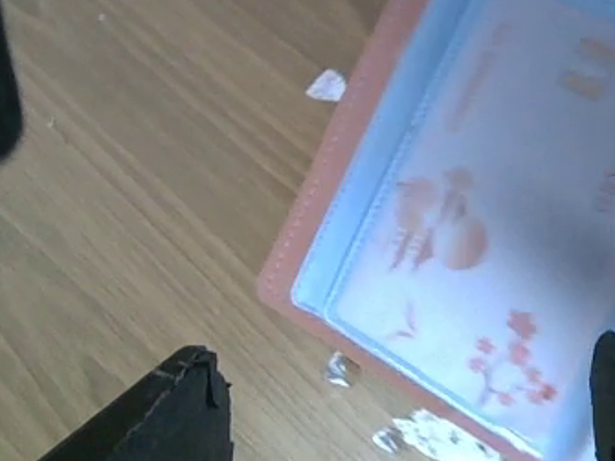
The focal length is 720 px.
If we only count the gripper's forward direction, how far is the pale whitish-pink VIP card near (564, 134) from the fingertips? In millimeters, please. 66 mm or so.
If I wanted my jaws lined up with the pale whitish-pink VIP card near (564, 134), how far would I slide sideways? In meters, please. About 0.033 m to the right, I think.
